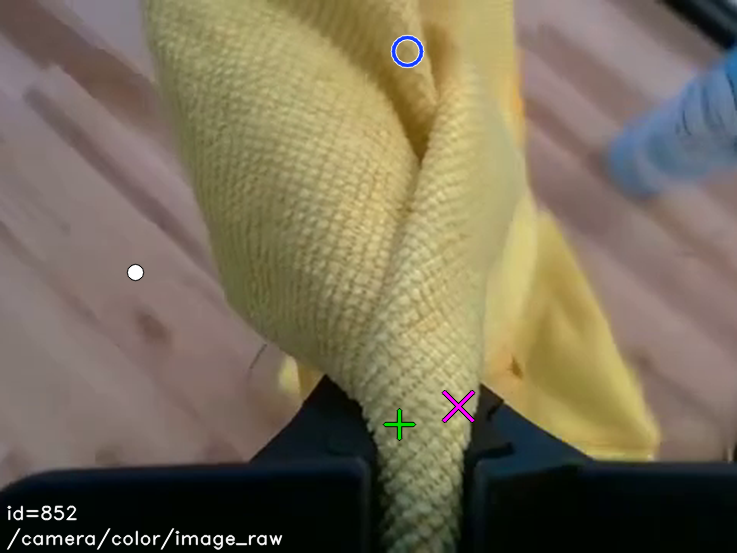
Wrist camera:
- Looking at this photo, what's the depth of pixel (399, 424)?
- Looks like 6.8 centimeters.
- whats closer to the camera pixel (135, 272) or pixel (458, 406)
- Pixel (458, 406), by the look of it.
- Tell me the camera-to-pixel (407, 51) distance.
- About 9.9 centimeters from the camera.
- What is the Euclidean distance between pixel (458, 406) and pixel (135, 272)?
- Approximately 39.3 centimeters.
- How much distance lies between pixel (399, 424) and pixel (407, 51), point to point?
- About 7.1 centimeters, straight-line.
